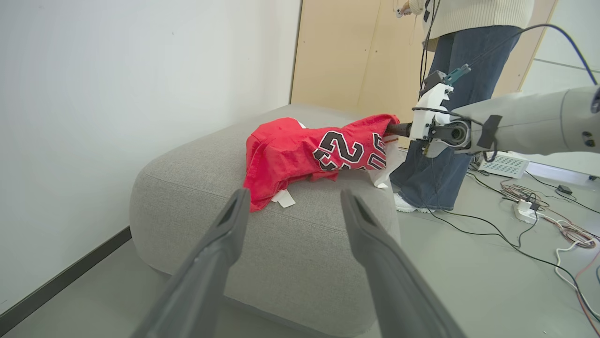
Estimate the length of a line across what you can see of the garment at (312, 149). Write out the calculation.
Real span ≈ 31.2 cm
Endpoints: (246, 172), (398, 120)
Span in the image = sqrt((398 - 246)^2 + (172 - 120)^2) = 161 px
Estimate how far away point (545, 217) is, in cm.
121.3
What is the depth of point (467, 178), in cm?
164.3
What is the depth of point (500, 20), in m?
0.70
